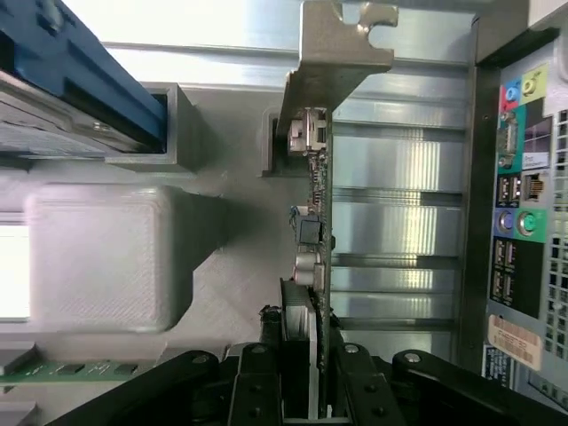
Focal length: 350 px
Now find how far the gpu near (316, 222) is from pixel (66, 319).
8.4 centimetres
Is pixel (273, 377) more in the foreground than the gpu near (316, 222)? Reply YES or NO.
YES
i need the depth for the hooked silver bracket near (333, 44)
8.3 centimetres
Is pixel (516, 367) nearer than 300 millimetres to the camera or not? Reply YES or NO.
YES
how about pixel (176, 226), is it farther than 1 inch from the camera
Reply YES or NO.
YES
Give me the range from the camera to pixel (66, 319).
6.3 centimetres
